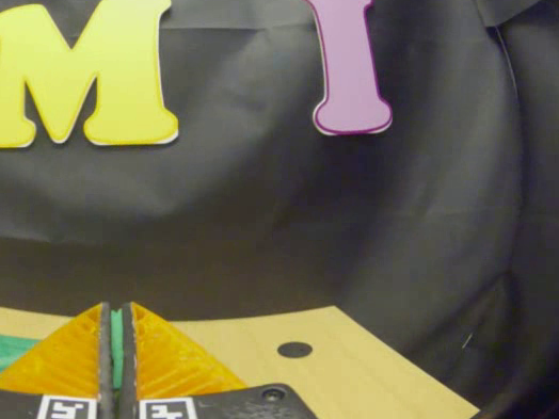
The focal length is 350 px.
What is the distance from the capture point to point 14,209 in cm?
42.5

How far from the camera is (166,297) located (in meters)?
0.55

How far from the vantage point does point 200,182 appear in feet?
1.64

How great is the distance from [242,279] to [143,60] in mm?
443

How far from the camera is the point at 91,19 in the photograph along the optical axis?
42.9cm

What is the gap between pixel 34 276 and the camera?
0.46 meters

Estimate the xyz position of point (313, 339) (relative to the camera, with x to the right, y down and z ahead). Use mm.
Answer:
(80, 246, 552)

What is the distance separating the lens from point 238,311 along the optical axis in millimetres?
603

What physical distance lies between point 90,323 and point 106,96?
463mm

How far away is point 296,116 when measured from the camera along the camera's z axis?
51.8 cm

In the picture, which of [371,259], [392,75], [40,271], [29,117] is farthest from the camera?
[371,259]

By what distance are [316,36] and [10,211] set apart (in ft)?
2.01

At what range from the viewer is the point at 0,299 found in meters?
0.46

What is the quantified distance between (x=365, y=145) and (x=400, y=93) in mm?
135

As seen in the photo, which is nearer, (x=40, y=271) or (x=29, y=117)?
(x=29, y=117)

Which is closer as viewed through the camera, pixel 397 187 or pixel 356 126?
pixel 356 126

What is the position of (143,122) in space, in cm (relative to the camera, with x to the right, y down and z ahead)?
(-20.1, -15.0, 46.8)

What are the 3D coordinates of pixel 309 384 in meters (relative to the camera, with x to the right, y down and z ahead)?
(0.075, 0.272, 0.426)

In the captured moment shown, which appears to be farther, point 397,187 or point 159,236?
point 397,187

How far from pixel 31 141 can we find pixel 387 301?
0.73 m

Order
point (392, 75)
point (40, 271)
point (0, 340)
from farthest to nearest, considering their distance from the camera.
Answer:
point (392, 75) → point (40, 271) → point (0, 340)

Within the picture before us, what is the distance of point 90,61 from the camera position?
1.431 ft

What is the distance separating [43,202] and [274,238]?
1.245 ft
